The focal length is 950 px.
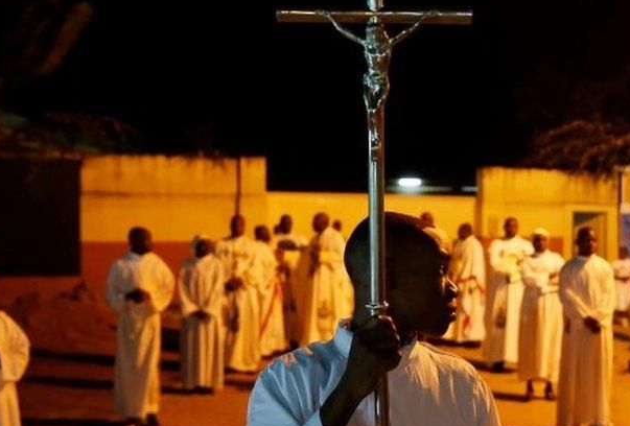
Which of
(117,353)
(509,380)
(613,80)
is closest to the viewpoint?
(117,353)

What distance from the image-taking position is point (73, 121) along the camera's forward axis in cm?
2006

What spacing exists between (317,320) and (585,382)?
540 centimetres

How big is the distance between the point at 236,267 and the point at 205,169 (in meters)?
5.29

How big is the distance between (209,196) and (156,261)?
7.90 meters

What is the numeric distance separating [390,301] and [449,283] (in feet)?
0.57

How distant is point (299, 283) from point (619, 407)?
210 inches

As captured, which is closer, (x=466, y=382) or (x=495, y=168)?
(x=466, y=382)

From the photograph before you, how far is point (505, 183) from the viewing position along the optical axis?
17.6 meters

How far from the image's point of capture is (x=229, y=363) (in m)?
13.0

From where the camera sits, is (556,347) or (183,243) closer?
(556,347)

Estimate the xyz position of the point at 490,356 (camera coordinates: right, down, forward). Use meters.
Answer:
(2.45, 2.00, 13.14)

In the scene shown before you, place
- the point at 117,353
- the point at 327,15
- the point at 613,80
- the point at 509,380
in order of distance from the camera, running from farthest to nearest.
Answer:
the point at 613,80 → the point at 509,380 → the point at 117,353 → the point at 327,15

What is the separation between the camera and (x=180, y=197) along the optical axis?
17.9 metres

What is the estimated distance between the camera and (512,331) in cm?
1304

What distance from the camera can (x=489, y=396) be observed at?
2567 mm

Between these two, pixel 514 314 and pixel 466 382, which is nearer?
pixel 466 382

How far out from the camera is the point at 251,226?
17607mm

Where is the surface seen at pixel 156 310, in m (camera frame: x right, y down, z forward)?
(-1.62, 1.00, 9.87)

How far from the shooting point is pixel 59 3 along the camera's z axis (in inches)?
841

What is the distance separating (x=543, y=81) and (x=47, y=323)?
1288cm

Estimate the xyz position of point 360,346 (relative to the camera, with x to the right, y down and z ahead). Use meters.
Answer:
(0.10, 0.30, 2.13)

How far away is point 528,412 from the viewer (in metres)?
10.3
